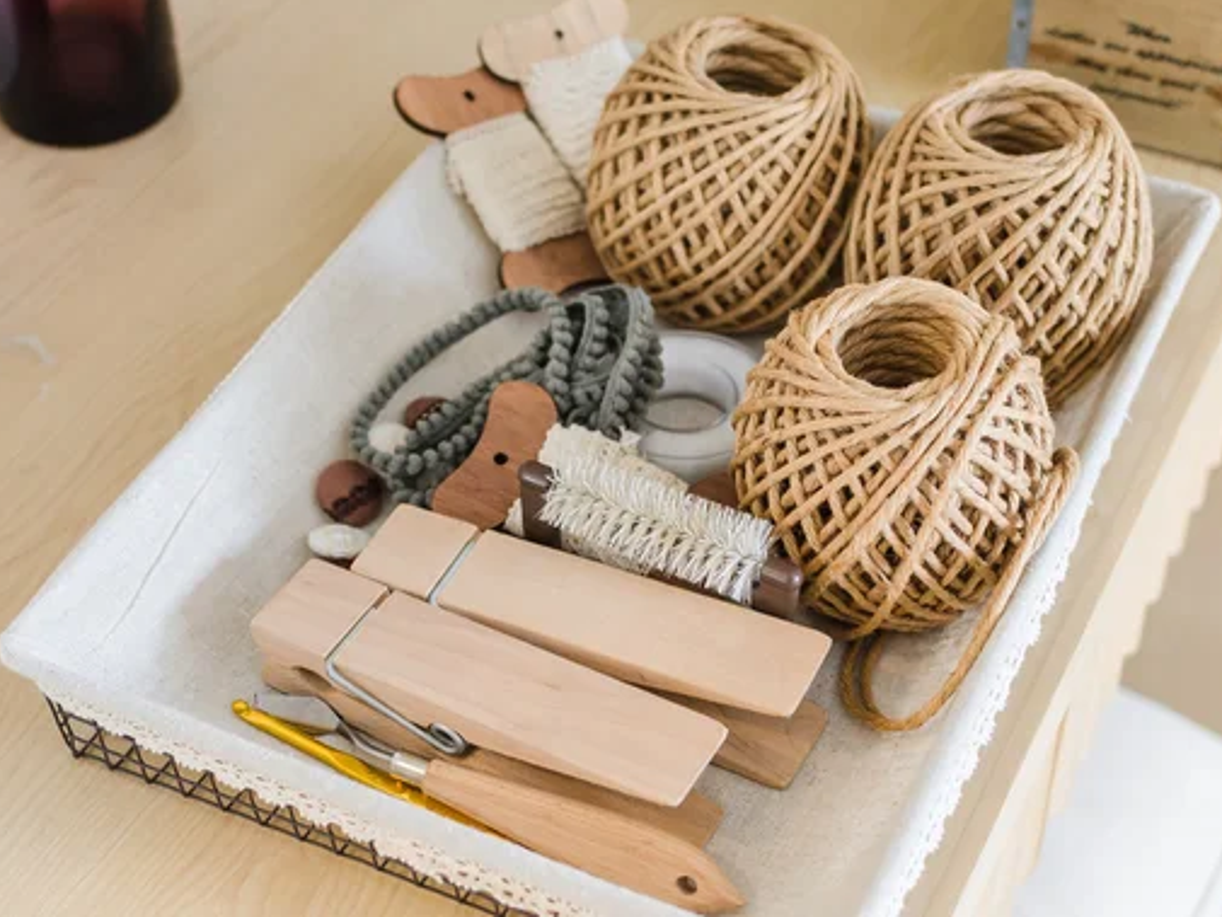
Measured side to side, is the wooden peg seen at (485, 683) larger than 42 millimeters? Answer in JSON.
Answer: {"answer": false}
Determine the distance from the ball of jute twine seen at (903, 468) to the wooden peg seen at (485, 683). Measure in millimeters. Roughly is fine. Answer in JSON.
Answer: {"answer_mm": 137}
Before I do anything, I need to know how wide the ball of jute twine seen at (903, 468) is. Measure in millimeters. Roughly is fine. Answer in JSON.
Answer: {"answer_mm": 100}
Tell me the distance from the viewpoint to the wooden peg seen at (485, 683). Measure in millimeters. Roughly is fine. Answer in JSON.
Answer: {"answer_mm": 801}
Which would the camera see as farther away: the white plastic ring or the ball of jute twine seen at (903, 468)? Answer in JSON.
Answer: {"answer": "white plastic ring"}
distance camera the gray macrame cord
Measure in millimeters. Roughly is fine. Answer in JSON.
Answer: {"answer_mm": 891}
